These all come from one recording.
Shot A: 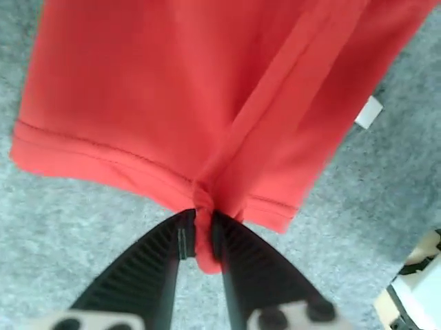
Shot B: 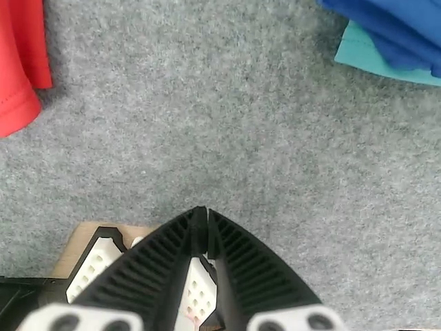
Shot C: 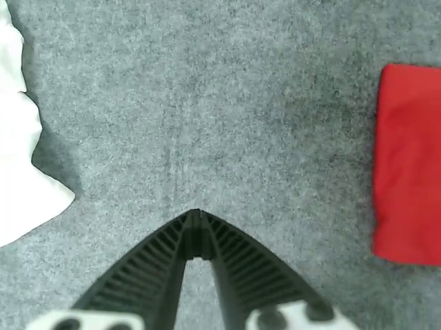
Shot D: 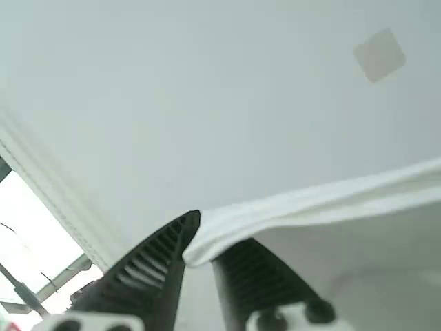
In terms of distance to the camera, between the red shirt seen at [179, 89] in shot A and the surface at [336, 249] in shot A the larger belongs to the surface at [336, 249] in shot A.
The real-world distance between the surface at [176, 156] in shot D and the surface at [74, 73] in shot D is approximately 217 millimeters.
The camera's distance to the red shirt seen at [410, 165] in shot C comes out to 241 millimeters.
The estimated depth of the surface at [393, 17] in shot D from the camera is 535 millimeters.
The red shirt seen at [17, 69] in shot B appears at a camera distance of 155 millimeters.
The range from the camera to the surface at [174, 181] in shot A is 155 millimeters.
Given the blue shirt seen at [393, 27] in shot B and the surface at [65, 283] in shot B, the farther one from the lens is the surface at [65, 283] in shot B.
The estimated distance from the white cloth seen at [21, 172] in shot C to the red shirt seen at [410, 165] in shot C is 299 millimeters.
